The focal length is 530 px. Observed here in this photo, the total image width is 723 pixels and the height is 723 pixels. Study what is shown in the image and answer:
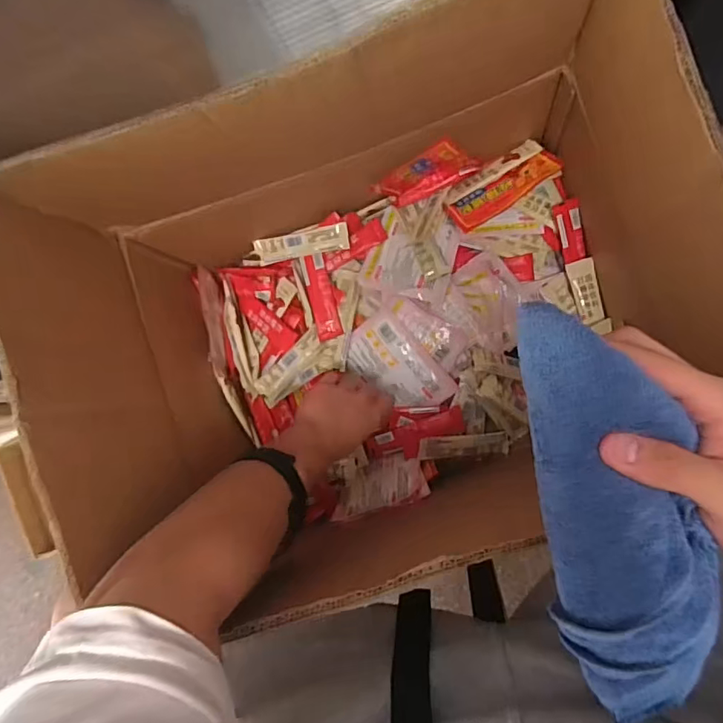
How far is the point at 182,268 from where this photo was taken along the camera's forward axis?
697 millimetres

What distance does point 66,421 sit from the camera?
17.57 inches

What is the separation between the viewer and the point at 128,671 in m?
0.270

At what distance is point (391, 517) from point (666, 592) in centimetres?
41.4

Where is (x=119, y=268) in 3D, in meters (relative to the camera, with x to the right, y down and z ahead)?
(-0.255, -0.100, 0.596)

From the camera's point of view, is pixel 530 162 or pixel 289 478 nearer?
pixel 289 478

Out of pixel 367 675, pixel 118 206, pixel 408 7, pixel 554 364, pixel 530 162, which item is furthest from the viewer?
pixel 530 162

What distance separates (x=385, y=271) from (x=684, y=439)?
50.1cm

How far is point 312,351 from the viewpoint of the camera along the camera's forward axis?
2.400ft

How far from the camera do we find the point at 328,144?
0.554 metres

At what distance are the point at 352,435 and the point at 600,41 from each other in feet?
1.442

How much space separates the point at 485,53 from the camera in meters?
0.471

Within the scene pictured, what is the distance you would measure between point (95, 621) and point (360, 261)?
544 millimetres

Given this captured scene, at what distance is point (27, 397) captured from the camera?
0.422 meters

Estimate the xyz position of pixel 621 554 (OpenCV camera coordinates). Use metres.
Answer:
(0.126, 0.093, 0.246)

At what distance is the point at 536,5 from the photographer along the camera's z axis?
418 millimetres

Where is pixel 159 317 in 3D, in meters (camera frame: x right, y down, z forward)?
(-0.227, -0.051, 0.631)

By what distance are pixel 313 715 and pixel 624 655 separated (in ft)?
0.899

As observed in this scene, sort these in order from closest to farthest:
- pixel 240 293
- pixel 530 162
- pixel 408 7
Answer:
pixel 408 7 < pixel 530 162 < pixel 240 293

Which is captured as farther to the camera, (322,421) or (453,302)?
(453,302)

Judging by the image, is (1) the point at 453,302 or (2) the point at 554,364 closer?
(2) the point at 554,364

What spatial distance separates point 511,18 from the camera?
1.386 ft

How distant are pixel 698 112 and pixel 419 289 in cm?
39.4
